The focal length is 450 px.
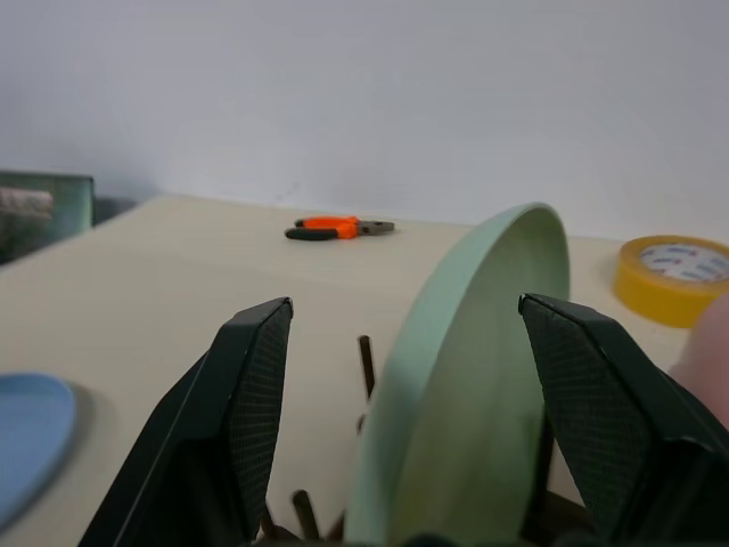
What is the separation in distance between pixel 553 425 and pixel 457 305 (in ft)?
0.118

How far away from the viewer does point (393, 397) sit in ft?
0.356

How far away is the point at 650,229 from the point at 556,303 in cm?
49.8

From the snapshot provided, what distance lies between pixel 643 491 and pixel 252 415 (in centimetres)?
5.9

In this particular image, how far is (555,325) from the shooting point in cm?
8.9

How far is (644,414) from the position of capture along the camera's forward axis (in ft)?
0.206

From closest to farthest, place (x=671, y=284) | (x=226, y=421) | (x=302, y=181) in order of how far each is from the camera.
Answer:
(x=226, y=421), (x=671, y=284), (x=302, y=181)

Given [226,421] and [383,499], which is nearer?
[226,421]

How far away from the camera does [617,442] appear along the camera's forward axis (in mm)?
68

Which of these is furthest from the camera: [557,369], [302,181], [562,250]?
[302,181]

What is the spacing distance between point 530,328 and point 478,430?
0.120 meters

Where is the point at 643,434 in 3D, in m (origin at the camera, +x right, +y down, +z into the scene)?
(0.040, 0.023, 0.063)

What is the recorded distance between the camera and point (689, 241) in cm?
44.3

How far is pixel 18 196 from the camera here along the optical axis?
0.878m

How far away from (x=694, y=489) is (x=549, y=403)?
0.032 metres

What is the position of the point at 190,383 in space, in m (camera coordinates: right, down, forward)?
(-0.026, 0.017, 0.069)

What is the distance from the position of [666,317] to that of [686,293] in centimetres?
2.7

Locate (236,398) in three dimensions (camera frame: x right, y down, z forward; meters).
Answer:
(-0.018, 0.018, 0.066)

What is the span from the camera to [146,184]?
0.828 metres

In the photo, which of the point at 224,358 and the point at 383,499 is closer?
the point at 224,358

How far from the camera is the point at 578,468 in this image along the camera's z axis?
0.079 meters

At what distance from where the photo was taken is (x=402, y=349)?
11.4 centimetres

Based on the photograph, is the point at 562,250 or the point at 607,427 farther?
the point at 562,250
